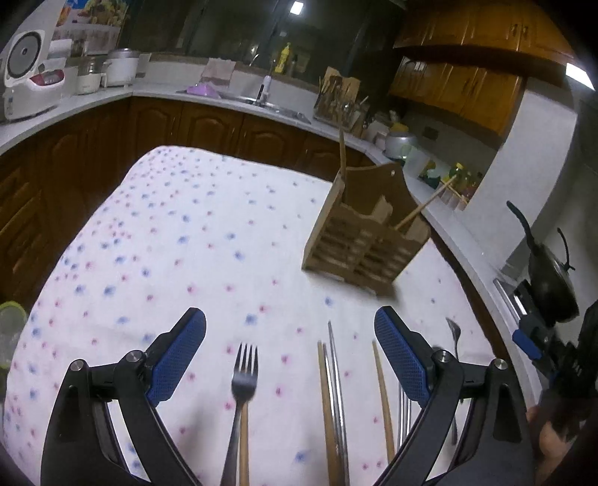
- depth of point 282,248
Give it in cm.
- 35.5 cm
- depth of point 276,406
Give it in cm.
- 17.7 cm
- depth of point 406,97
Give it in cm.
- 123.8 cm
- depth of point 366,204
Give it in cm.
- 32.6 cm
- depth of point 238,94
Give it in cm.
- 140.0 cm
